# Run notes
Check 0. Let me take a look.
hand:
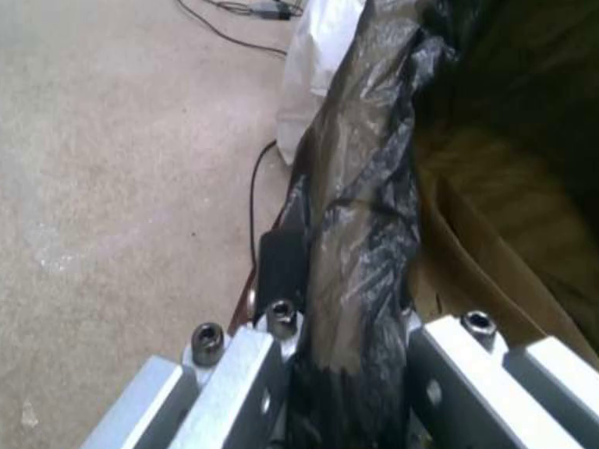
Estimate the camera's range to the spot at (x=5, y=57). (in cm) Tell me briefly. 82.9 cm, roughly.
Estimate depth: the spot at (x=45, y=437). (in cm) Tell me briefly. Looks like 40.4 cm.
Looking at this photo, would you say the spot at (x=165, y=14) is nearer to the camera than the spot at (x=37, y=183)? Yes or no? No.
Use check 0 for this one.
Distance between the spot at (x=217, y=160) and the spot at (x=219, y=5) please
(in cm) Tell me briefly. About 73.9 cm.
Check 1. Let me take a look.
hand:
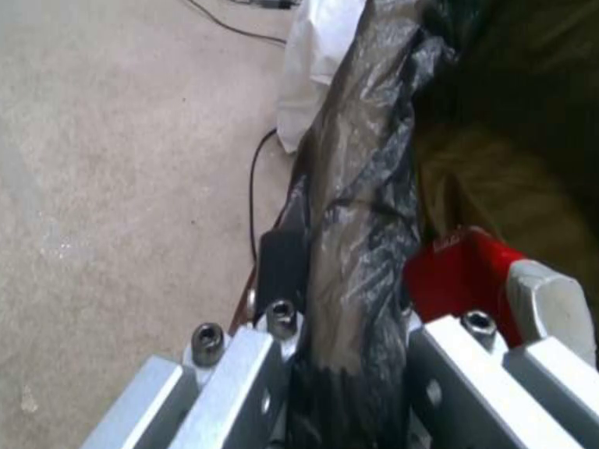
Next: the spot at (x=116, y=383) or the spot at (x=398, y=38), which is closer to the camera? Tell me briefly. Should be the spot at (x=398, y=38).
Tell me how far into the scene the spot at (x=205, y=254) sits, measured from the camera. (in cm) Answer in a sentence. The depth is 60.7 cm.
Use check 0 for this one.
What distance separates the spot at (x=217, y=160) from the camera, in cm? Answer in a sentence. The spot at (x=217, y=160) sits about 78.4 cm away.
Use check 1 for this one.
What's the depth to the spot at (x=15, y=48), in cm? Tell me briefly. 83.3 cm from the camera.
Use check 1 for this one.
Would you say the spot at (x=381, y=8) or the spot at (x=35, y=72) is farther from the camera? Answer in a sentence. The spot at (x=35, y=72) lies farther out.
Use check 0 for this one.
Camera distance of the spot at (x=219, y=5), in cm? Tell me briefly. 132.4 cm or so.
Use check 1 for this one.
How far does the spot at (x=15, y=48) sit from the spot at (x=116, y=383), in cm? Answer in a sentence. I'd say 73.5 cm.
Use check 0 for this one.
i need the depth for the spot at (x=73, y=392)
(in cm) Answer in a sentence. The spot at (x=73, y=392) sits about 44.0 cm away.
